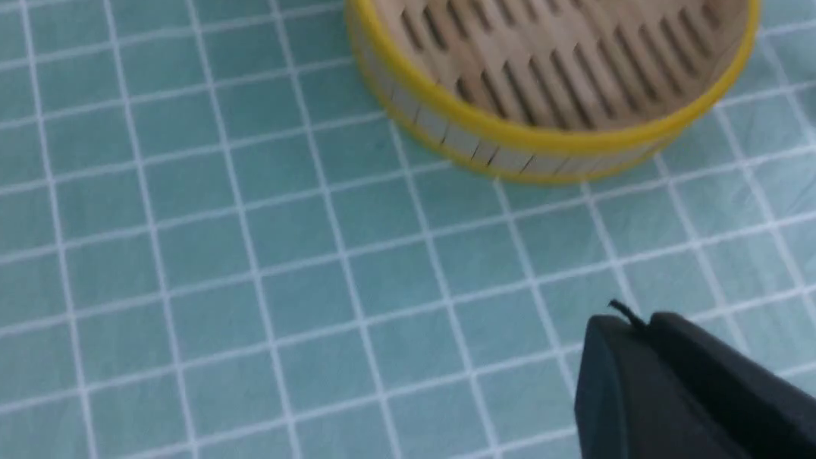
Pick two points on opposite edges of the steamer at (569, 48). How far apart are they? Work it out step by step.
Real size ~ 21.6 cm
Endpoints: (352, 48), (751, 48)
Apparent size = 751 - 352 = 399 px
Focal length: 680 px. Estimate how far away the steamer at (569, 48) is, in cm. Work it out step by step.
Depth = focal length * real size / apparent size = 680 * 21.6 / 399 = 36.8 cm
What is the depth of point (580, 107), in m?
0.392
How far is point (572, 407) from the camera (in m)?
0.363
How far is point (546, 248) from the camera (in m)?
0.392
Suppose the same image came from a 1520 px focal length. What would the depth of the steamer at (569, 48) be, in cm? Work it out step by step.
Depth = focal length * real size / apparent size = 1520 * 21.6 / 399 = 82.3 cm
